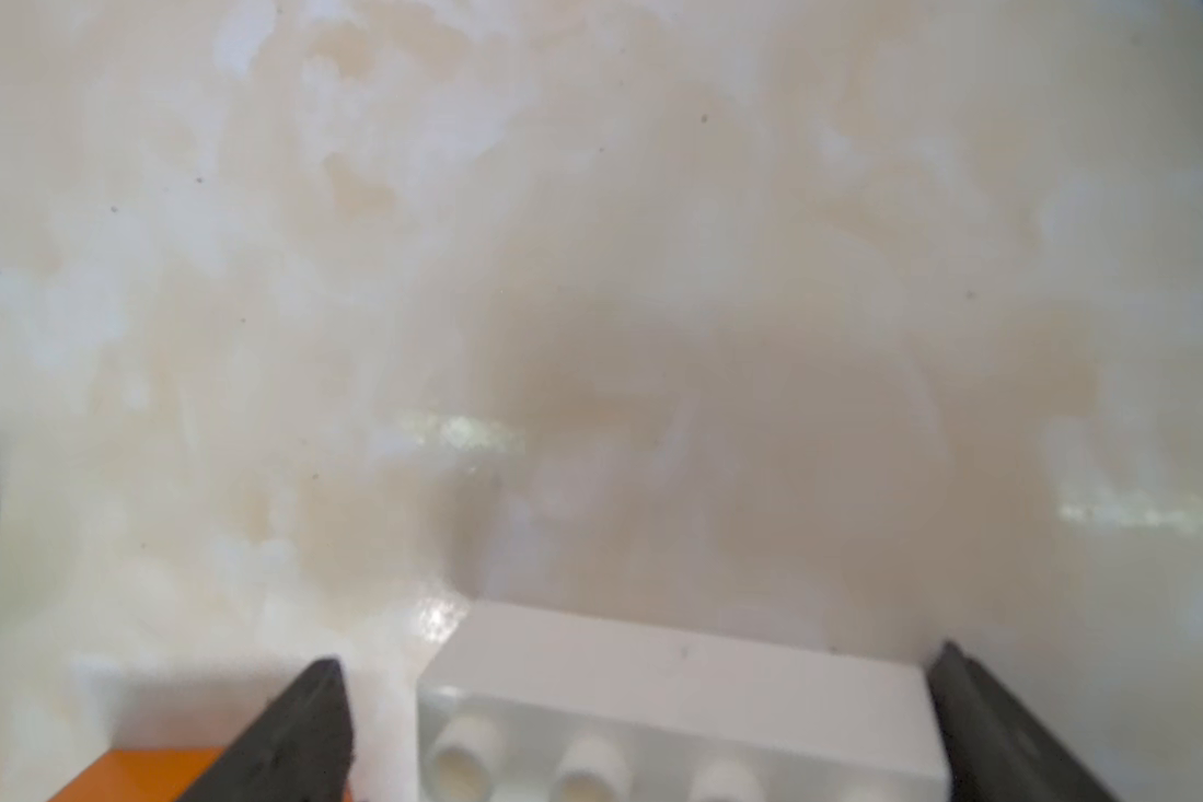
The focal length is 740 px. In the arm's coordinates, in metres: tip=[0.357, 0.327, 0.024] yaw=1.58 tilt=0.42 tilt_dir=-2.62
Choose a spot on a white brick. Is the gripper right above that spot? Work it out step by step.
White brick: at (673, 801)
Where the gripper would land: (647, 718)
Offset right in the image ~ 0.005 m
Offset up in the image ~ -0.003 m
Image right, in the arm's axes = (cos(yaw), sin(yaw)) = (cos(1.58), sin(1.58)) = (-0.009, 1.000)
Image up, in the arm's axes = (-sin(yaw), cos(yaw)) = (-1.000, -0.009)
Move = offset right * image right + offset up * image up = 0.005 * (-0.009, 1.000) + (-0.003) * (-1.000, -0.009) = (0.003, 0.005) m
Goal = tip + move = (0.357, 0.327) + (0.003, 0.005) = (0.360, 0.332) m
Length of the move = sqrt(0.003**2 + 0.005**2) = 0.006 m
Lined up (within 0.02 m)? 0.006 < 0.02, so yes
